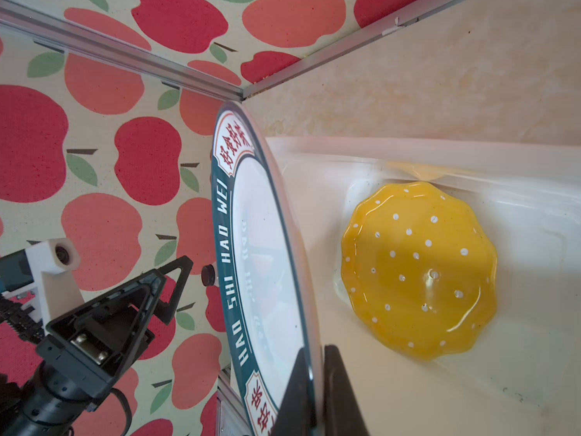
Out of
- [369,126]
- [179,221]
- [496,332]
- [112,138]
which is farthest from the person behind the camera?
[179,221]

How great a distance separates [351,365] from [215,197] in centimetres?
22.5

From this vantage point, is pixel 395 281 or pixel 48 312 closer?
pixel 48 312

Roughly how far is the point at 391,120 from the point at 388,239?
15.8 centimetres

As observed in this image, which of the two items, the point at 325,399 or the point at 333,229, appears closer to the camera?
the point at 325,399

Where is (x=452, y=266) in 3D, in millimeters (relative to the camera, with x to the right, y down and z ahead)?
(175, 49, 265)

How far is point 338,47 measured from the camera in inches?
17.30

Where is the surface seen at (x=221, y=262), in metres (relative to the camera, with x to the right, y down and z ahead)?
(-0.056, 0.034, 0.223)

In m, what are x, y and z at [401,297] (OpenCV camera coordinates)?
(0.136, 0.089, 0.305)

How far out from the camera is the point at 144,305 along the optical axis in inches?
10.37

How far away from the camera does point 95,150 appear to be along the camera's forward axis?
1.857 ft

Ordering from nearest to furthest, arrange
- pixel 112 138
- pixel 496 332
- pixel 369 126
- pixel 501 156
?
pixel 501 156, pixel 496 332, pixel 369 126, pixel 112 138

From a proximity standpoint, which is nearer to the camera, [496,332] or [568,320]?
[568,320]

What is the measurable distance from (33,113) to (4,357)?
39.8 cm

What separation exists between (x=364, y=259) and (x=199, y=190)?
0.50m

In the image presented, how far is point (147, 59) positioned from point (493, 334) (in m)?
0.74

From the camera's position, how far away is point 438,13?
30.8cm

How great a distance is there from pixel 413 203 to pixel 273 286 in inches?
8.29

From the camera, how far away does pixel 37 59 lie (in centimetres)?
50.7

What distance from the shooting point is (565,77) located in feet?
0.71

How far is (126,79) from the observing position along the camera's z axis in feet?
1.93

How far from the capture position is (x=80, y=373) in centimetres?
22.6

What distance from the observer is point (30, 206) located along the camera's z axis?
51.6 centimetres
